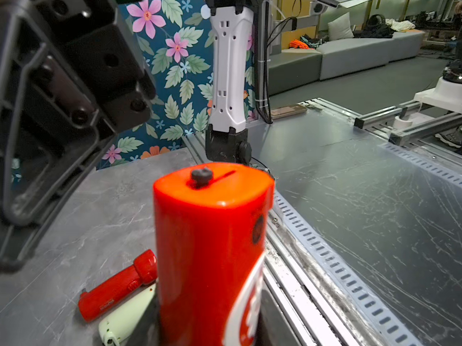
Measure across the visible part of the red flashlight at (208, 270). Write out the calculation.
True span ≈ 3.0 cm
Opposite edges: (158, 270), (261, 270)
Span in the image = 261 - 158 = 103 px
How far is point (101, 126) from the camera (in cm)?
12.6
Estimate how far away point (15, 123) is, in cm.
8.7
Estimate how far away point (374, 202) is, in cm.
46.9
